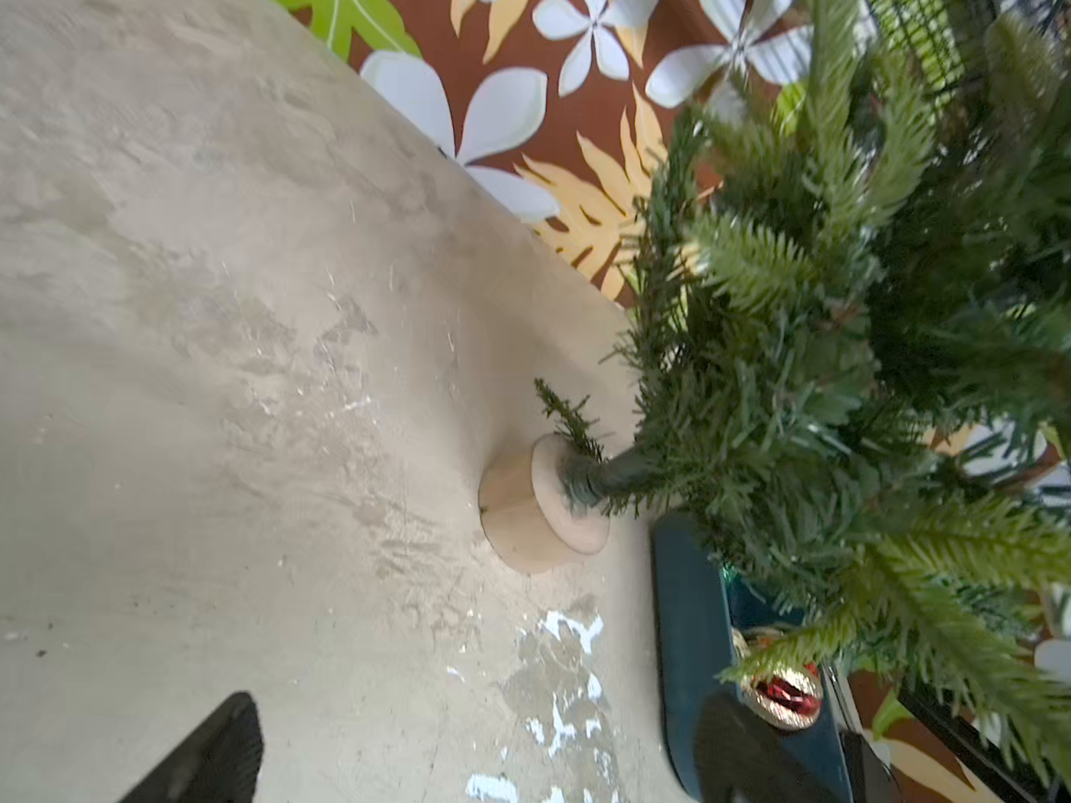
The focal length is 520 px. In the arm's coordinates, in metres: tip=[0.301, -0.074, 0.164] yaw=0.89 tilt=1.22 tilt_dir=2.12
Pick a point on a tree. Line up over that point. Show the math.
Tree: pixel (926, 269)
Going straight down, the gripper lands at: (201, 776)
Error right in the picture ≈ 0.117 m
Error up in the picture ≈ 0.130 m
Picture right, in the arm's axes = (cos(yaw), sin(yaw)) = (cos(0.89), sin(0.89)) = (0.629, 0.777)
Picture up, in the arm's axes = (-sin(yaw), cos(yaw)) = (-0.777, 0.629)
Move = error right * picture right + error up * picture up = 0.117 * (0.629, 0.777) + 0.130 * (-0.777, 0.629) = (-0.027, 0.173) m
Target = tip + move = (0.301, -0.074) + (-0.027, 0.173) = (0.274, 0.099) m
Length of the move = sqrt((-0.027)^2 + 0.173^2) = 0.175 m
Lined up before the move (within 0.02 m)? 0.175 >= 0.02, so no
